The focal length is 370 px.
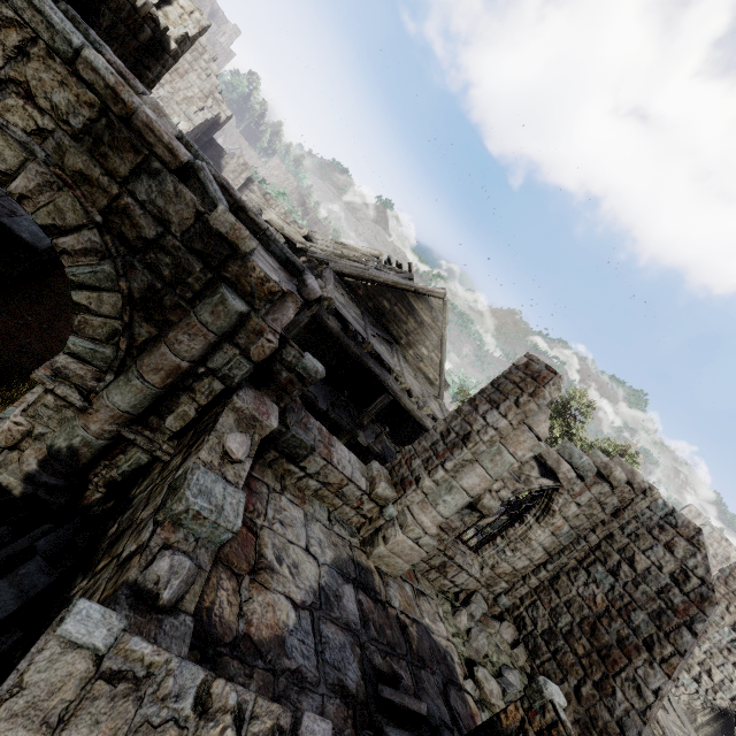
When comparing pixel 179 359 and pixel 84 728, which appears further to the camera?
pixel 179 359

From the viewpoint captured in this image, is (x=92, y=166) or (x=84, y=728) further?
(x=92, y=166)

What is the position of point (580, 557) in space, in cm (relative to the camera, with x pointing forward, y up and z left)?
(1006, -517, -580)

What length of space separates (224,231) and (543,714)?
6.64 metres

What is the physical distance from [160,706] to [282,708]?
85cm

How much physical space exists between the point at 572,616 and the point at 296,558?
7942 mm

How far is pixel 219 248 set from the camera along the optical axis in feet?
14.2

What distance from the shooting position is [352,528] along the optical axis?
803 centimetres

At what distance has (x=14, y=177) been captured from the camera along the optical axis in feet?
12.0

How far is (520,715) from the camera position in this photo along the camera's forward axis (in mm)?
4320

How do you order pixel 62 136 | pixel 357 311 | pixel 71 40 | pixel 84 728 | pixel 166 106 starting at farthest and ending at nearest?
pixel 166 106 → pixel 357 311 → pixel 62 136 → pixel 71 40 → pixel 84 728

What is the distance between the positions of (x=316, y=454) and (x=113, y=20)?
33.4ft

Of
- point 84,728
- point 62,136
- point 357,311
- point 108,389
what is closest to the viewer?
point 84,728

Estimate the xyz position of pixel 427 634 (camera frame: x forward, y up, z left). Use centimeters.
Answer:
(750, -543, -121)

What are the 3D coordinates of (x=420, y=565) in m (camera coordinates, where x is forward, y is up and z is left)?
(9.16, -4.91, -1.30)

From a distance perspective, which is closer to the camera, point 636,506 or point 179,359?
point 179,359

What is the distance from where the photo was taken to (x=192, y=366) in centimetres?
470

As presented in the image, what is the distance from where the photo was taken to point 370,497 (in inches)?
307

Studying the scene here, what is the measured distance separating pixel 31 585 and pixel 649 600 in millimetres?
11615

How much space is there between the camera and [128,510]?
4648 mm

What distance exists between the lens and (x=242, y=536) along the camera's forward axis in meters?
5.12

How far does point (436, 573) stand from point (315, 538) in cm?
452

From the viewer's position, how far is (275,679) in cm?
404
